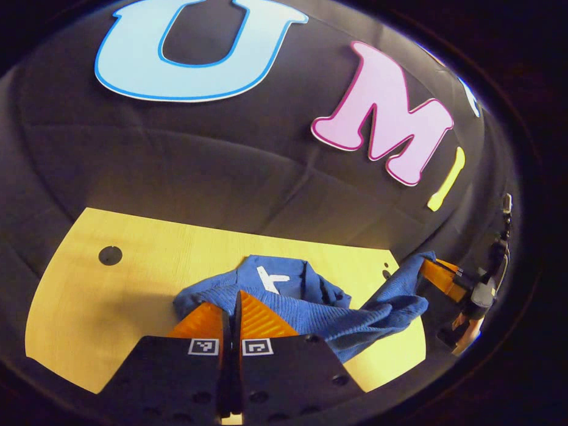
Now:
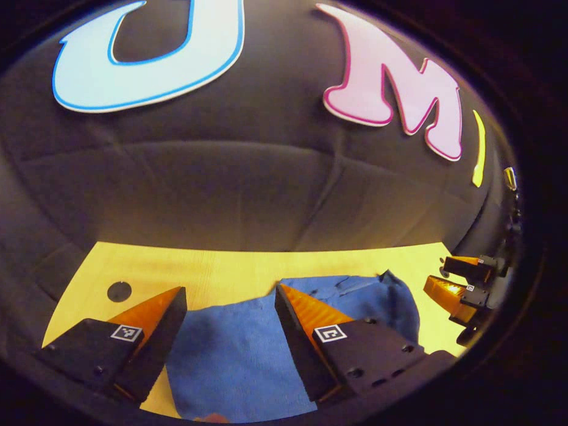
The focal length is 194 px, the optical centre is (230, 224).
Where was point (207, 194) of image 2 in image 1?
[203, 179]
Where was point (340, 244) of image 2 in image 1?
[298, 234]
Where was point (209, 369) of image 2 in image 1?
hidden
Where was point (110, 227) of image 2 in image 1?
[103, 195]
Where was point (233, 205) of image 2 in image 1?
[221, 191]
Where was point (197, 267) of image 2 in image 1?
[180, 239]
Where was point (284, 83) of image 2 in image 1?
[287, 108]
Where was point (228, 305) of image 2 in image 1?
[206, 278]
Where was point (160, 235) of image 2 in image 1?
[150, 210]
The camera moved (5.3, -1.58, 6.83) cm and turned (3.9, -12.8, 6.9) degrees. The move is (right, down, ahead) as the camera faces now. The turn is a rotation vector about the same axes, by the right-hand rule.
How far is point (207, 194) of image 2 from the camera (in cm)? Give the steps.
Match in image 1: (203, 179)
Lens distortion: too large to triangulate
Depth by eye ≈ 28.3 cm
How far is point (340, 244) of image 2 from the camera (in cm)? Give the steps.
Match in image 1: (298, 234)
Lens distortion: too large to triangulate
Depth by eye ≈ 38.7 cm
